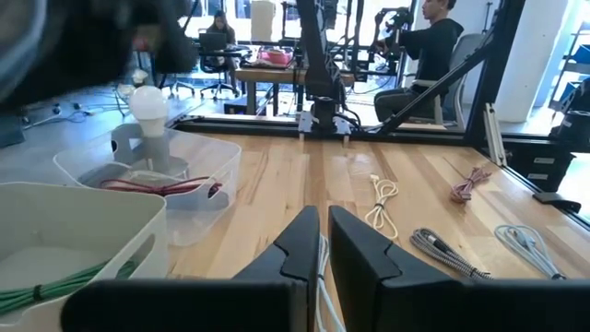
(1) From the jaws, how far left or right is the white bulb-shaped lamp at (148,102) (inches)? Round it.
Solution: Just about 9 in to the left.
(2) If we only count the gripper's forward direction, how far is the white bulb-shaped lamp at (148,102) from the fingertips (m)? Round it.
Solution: Looks like 0.36 m.
